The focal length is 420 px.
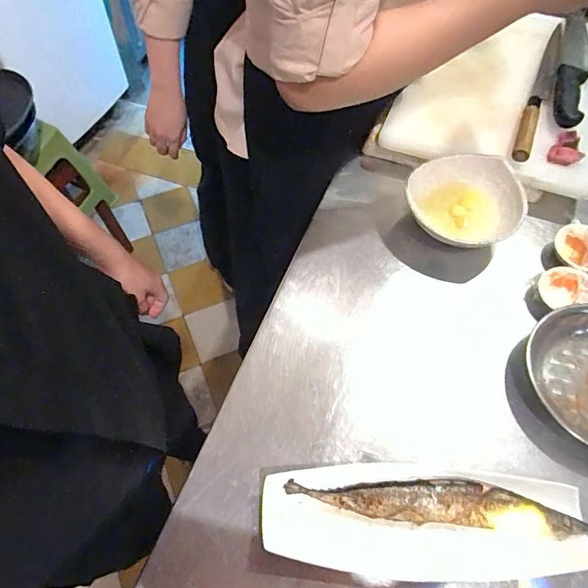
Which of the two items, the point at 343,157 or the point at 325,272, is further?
the point at 343,157

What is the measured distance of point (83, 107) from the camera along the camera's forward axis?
1711mm

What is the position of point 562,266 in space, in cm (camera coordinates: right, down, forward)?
(33.2, -3.1, 55.7)

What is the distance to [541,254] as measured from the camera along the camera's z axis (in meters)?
0.58

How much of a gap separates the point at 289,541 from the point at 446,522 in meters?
0.15

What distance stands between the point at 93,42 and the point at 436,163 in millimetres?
1622

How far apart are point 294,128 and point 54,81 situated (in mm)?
1489

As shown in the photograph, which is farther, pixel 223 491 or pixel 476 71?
pixel 476 71

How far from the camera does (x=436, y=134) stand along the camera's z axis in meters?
0.66

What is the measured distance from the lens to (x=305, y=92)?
0.43 metres

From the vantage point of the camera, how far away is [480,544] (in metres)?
0.39

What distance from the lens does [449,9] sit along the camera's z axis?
0.42 m

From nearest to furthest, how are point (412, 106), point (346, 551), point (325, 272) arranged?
point (346, 551)
point (325, 272)
point (412, 106)

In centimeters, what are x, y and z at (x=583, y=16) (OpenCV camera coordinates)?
(49.7, -47.6, 81.6)

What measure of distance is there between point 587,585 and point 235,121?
0.68 metres

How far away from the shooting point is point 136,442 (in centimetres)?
31.7

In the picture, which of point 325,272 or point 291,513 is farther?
point 325,272

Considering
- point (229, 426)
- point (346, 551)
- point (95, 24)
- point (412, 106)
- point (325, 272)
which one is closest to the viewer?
point (346, 551)

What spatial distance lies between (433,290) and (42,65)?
1.82 meters

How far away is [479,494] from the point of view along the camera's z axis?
399mm

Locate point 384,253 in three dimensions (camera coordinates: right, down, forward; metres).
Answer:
(0.120, -0.052, 0.582)

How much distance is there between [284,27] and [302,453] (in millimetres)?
415

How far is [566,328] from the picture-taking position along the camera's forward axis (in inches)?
20.14
